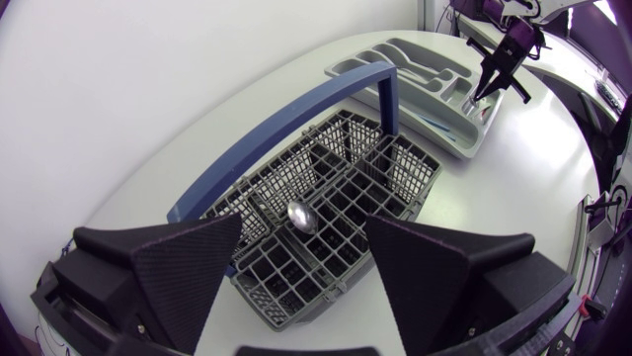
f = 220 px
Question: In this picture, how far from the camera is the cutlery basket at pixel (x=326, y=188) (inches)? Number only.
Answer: 8.1

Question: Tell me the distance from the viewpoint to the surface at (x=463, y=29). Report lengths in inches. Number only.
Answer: 33.9

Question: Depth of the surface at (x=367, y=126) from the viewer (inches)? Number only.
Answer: 10.3

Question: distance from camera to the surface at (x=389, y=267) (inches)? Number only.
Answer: 3.1

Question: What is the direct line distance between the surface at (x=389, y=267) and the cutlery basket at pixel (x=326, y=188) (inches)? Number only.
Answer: 5.1

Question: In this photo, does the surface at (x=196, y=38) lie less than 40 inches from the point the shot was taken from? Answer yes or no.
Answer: Yes

